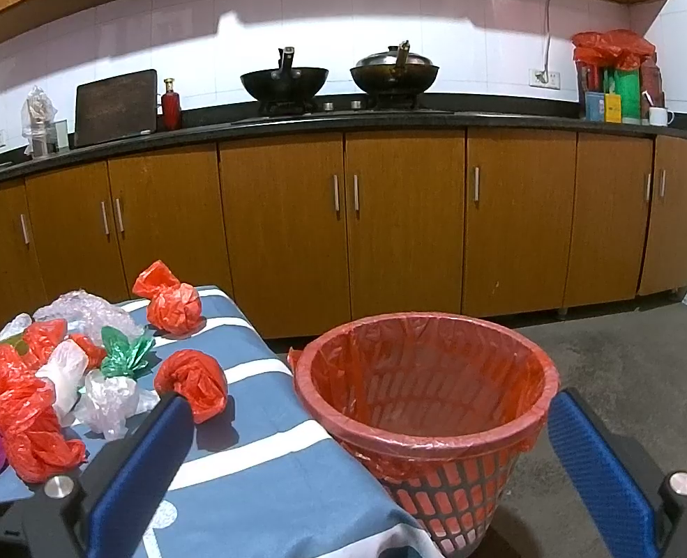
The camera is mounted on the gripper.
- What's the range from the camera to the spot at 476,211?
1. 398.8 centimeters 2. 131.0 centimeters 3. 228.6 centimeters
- 2. 131.0 centimeters
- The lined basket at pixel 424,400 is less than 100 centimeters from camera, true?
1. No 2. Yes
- 2. Yes
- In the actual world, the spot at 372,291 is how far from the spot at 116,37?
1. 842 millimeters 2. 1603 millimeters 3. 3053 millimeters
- 2. 1603 millimeters
